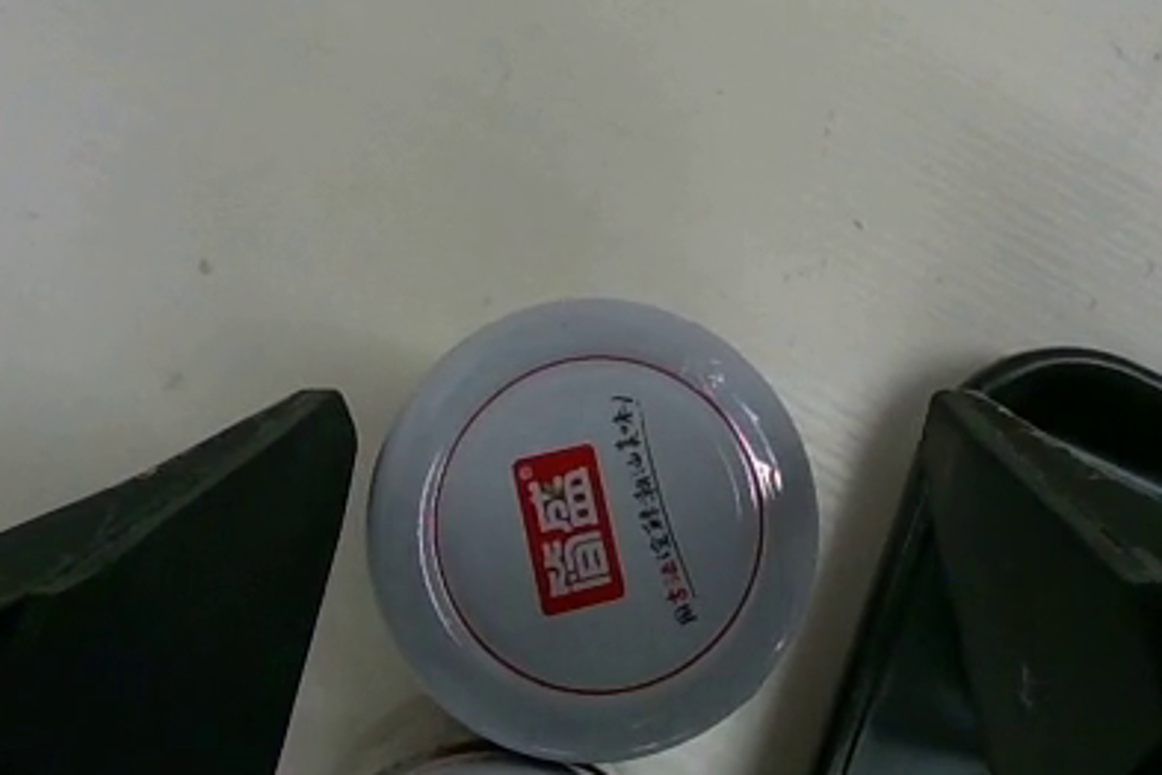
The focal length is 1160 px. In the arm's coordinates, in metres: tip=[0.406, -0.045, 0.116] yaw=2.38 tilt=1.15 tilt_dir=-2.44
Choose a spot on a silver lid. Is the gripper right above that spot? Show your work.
Silver lid: at (589, 489)
Spot straight below the gripper: (622, 427)
Gap right in the picture ≈ -0.004 m
Gap up in the picture ≈ -0.008 m
Picture right, in the arm's axes = (cos(yaw), sin(yaw)) = (cos(2.38), sin(2.38)) = (-0.724, 0.690)
Picture up, in the arm's axes = (-sin(yaw), cos(yaw)) = (-0.690, -0.724)
Move = gap right × picture right + gap up × picture up = -0.004 × (-0.724, 0.690) + (-0.008) × (-0.690, -0.724) = (0.008, 0.003) m
New position = tip + move = (0.406, -0.045) + (0.008, 0.003) = (0.414, -0.042) m
Length of the move = √(0.008² + 0.003²) = 0.009 m
Lined up (within 0.02 m)? 0.009 < 0.02, so yes
